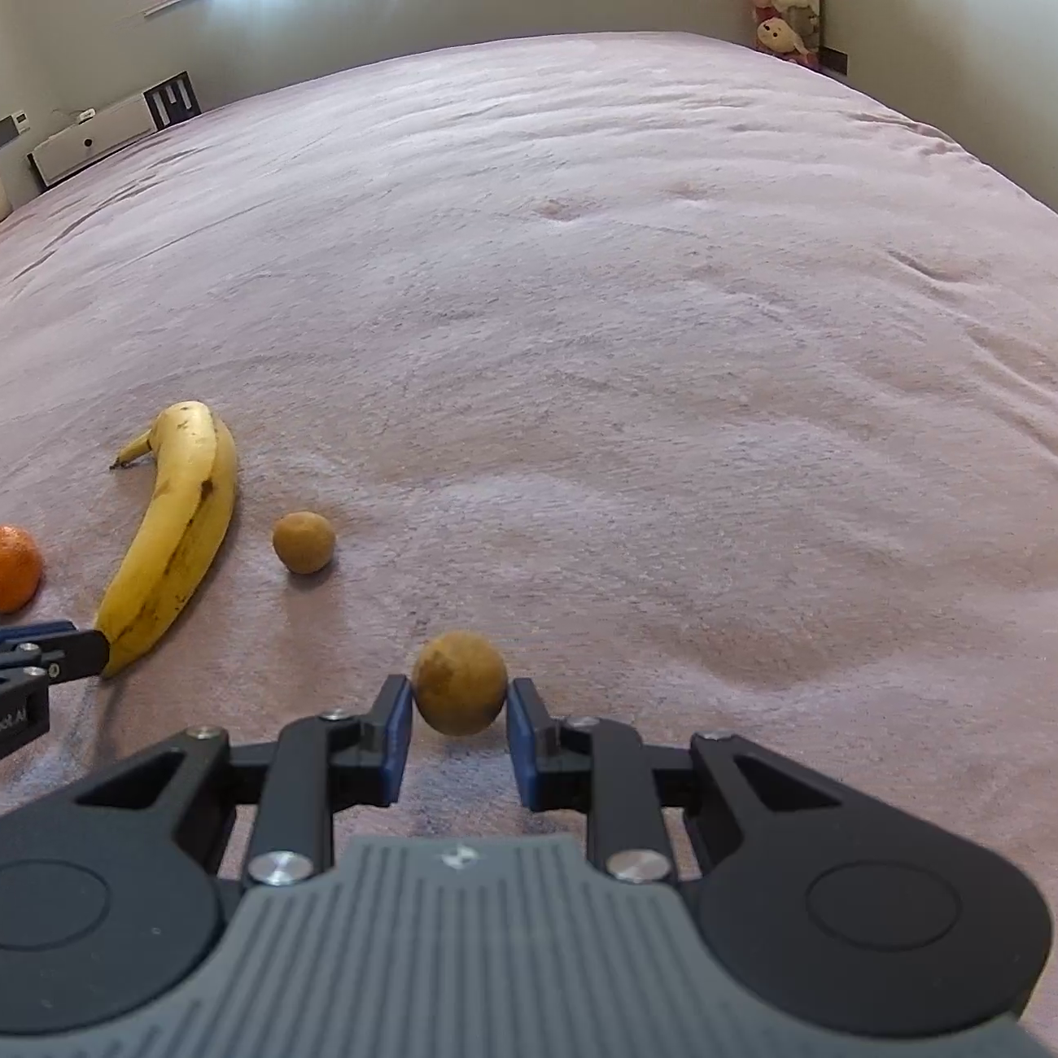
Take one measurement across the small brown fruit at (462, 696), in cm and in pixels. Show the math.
True size ~ 2.5 cm
Edge pixels: (450, 633), (470, 735)
Size in the image = sqrt((470 - 450)**2 + (735 - 633)**2) = 104 px
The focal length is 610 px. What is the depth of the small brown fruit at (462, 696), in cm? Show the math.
Depth = focal length * true size / size in the image = 610 * 2.5 / 104 = 14.7 cm
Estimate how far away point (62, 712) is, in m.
0.221
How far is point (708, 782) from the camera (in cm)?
7.8
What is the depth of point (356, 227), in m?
0.432
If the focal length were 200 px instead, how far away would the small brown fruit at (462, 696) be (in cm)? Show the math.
Depth = focal length * true size / size in the image = 200 * 2.5 / 104 = 4.8 cm
